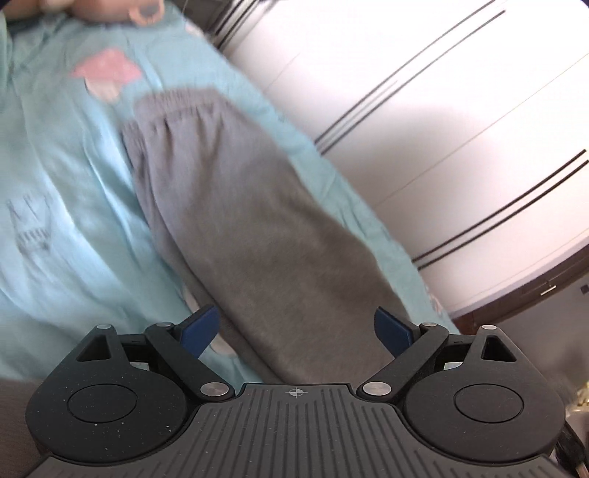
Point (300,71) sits 115.0 cm from the camera.
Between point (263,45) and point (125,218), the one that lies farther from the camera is point (263,45).
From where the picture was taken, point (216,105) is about 29.8 cm away.
